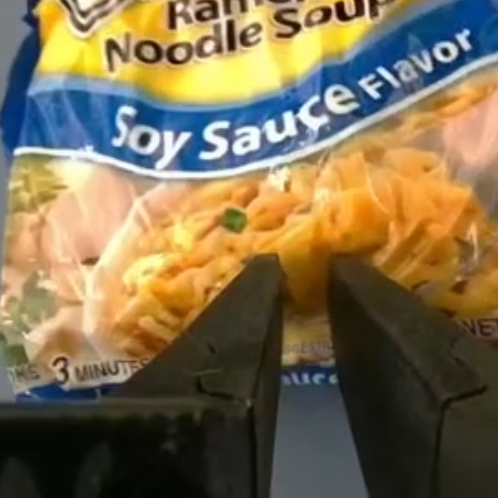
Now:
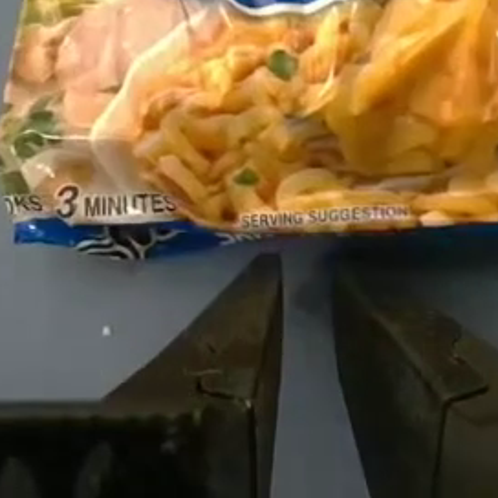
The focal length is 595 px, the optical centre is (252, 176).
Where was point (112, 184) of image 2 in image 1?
[95, 353]
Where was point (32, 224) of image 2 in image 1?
[32, 392]
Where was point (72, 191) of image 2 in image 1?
[63, 361]
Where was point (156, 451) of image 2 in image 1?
on the gripper
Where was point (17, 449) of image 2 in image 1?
on the gripper
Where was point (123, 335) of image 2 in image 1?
hidden
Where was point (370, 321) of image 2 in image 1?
on the gripper
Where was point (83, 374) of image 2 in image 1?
out of view
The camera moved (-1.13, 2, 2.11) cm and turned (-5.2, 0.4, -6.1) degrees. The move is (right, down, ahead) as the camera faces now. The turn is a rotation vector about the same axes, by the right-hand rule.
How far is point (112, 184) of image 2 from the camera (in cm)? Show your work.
Match in image 1: (95, 353)
Lens distortion: small
Without the rotation = (95, 353) rotated by (5.2, -0.4, 6.1) degrees = (79, 279)
Shift in y = 279 - 184 = 95 px
Pixels from centre = 279 - 176 = 103 px
Depth = (focal length · move down - pixels from centre · move ahead) / shift = (595 · 2 - 103 · 2.11) / 95 = (1190 - 217.33) / 95 = 972.67 / 95 = 10.2 cm
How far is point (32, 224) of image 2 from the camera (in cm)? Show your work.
Match in image 1: (32, 392)
Lens distortion: small
Without the rotation = (32, 392) rotated by (5.2, -0.4, 6.1) degrees = (15, 309)
Shift in y = 309 - 224 = 85 px
Pixels from centre = 309 - 176 = 133 px
Depth = (focal length · move down - pixels from centre · move ahead) / shift = (595 · 2 - 133 · 2.11) / 85 = (1190 - 280.63) / 85 = 909.37 / 85 = 10.7 cm
